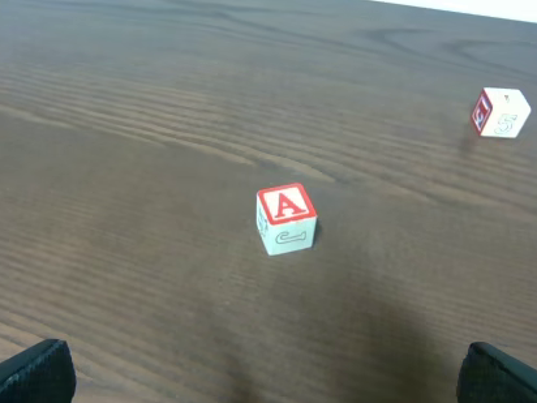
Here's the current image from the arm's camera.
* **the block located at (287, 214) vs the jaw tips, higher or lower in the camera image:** higher
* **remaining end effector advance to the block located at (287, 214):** 15.6 centimeters
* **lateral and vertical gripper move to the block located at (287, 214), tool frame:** 1.5 centimeters right, then 3.9 centimeters down
